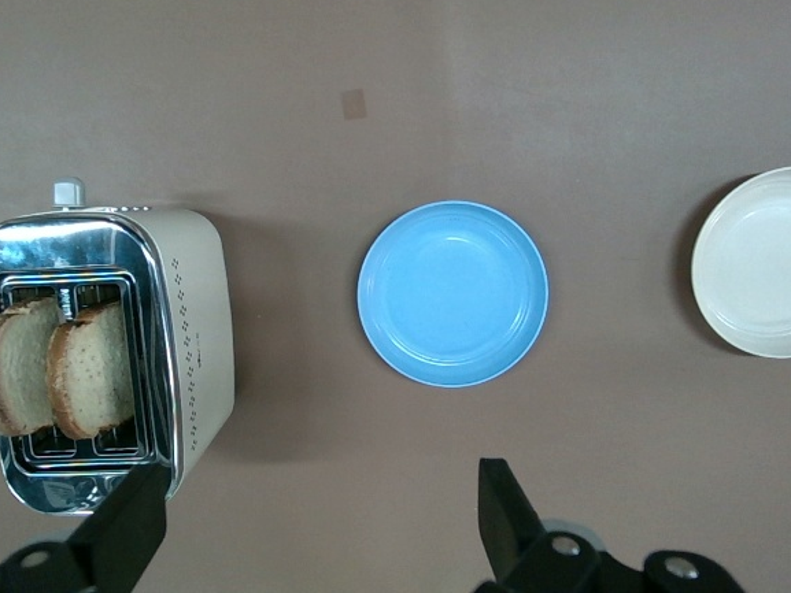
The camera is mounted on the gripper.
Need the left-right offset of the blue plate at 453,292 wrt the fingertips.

0.112 metres right

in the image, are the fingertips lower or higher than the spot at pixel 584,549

higher

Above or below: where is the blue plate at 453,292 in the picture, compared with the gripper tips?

above

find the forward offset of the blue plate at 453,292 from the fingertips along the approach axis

0.410 metres

